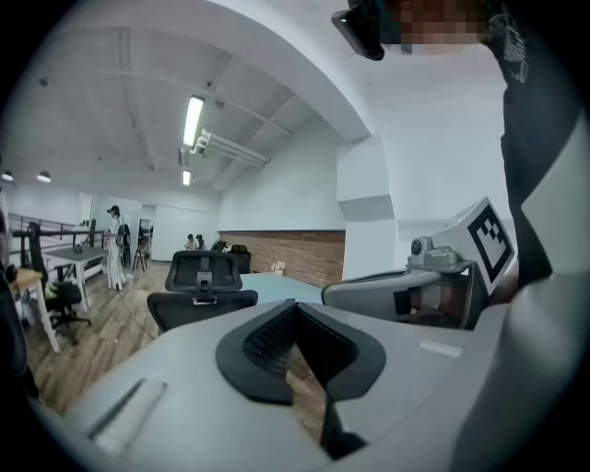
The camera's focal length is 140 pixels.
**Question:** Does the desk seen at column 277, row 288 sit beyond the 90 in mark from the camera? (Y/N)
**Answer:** N

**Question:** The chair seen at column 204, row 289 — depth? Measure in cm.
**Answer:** 50.5

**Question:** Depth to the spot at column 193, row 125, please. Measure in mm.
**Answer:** 1412

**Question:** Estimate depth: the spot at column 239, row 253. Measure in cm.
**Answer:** 278.9

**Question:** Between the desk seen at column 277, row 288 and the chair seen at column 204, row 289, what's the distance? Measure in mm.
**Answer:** 1023

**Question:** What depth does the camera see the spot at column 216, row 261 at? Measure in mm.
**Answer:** 598

